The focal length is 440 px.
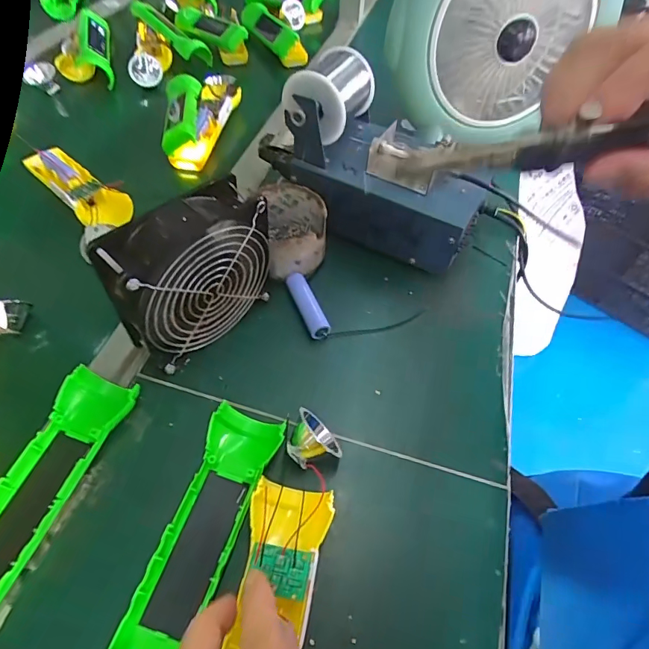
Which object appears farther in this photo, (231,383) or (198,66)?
(198,66)

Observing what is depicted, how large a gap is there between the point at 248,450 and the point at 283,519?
0.054 meters

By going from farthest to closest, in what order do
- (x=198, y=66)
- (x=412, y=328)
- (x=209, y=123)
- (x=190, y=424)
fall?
(x=198, y=66), (x=209, y=123), (x=412, y=328), (x=190, y=424)

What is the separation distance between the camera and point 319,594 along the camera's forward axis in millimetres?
270

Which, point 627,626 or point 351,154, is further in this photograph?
point 351,154

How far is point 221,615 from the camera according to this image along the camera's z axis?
20.9 centimetres

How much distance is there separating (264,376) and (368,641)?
19.1 centimetres

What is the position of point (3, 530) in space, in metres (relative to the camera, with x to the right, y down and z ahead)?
(-0.220, 0.140, 0.298)

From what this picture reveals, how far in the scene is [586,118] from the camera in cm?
16.5

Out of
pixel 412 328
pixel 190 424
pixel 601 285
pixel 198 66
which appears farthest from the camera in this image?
pixel 601 285

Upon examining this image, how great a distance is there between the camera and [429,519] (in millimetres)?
304

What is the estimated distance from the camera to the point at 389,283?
43.0 centimetres

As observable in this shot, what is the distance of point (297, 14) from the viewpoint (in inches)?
29.97

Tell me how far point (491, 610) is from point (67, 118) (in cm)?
78.4

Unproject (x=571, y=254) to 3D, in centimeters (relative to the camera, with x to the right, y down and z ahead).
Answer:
(59.2, -16.9, 104.6)

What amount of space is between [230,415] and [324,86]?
28.6 cm

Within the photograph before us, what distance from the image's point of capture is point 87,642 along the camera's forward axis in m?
0.247

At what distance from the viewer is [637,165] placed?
18.7cm

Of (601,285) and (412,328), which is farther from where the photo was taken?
(601,285)

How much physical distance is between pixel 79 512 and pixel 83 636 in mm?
71

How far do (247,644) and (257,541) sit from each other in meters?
0.077

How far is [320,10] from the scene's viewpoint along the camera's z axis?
2.544 ft

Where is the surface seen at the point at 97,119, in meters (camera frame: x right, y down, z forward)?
(-0.345, -0.311, 0.661)
